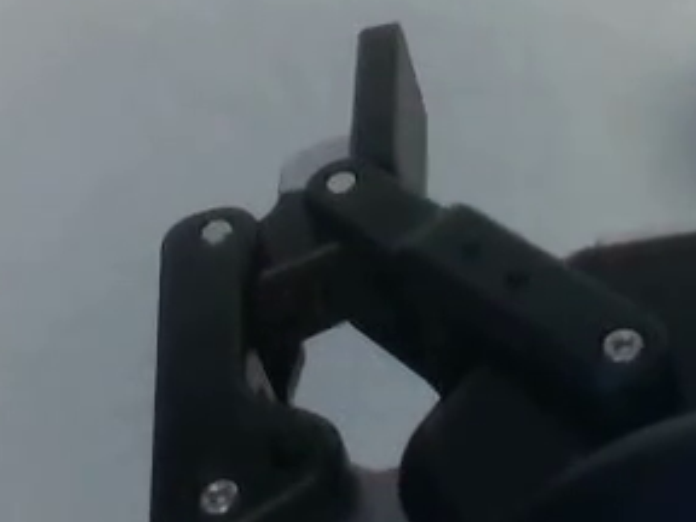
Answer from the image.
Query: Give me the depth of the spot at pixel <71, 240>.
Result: Roughly 55.4 centimetres
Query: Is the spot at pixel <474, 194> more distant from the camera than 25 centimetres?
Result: Yes
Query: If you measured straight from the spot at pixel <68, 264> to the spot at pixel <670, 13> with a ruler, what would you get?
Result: Roughly 24.2 centimetres
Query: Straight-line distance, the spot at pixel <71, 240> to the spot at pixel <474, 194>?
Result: Roughly 15.2 centimetres
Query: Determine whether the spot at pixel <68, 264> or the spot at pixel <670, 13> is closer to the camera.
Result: The spot at pixel <670, 13>
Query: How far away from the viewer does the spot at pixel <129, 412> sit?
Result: Roughly 59.8 centimetres
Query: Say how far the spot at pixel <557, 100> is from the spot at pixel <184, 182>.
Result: Roughly 13.8 centimetres
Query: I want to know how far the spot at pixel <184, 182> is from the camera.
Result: Roughly 53.1 centimetres
